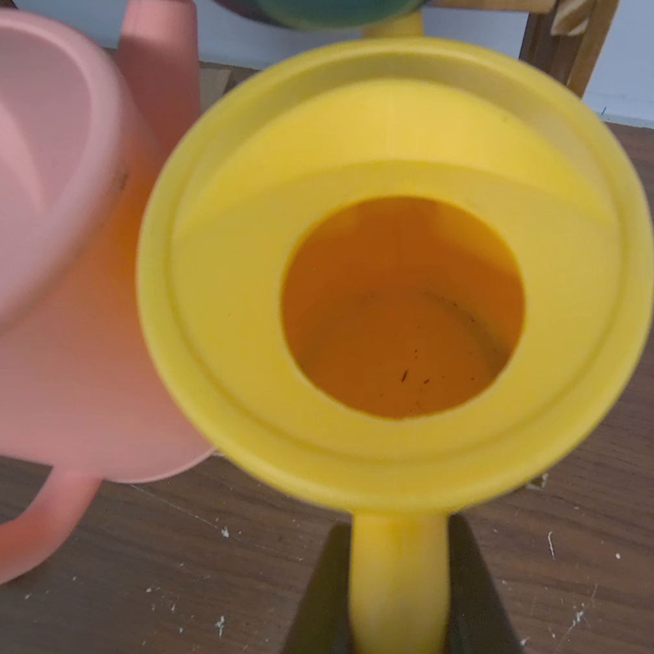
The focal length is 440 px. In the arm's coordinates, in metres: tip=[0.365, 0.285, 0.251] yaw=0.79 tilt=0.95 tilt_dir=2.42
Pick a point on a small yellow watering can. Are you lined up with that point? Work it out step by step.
Small yellow watering can: at (400, 131)
Where the gripper would land if lowered vertically: (388, 545)
Offset right in the image ≈ 0.006 m
Offset up in the image ≈ 0.068 m
Image right, in the arm's axes = (cos(yaw), sin(yaw)) = (cos(0.79), sin(0.79)) = (0.704, 0.710)
Image up, in the arm's axes = (-sin(yaw), cos(yaw)) = (-0.710, 0.704)
Move = offset right × image right + offset up × image up = 0.006 × (0.704, 0.710) + 0.068 × (-0.710, 0.704) = (-0.044, 0.052) m
Goal = tip + move = (0.365, 0.285) + (-0.044, 0.052) = (0.321, 0.337) m
Length of the move = √((-0.044)² + 0.052²) = 0.068 m
Lined up (within 0.02 m)? 0.068 ≥ 0.02, so no
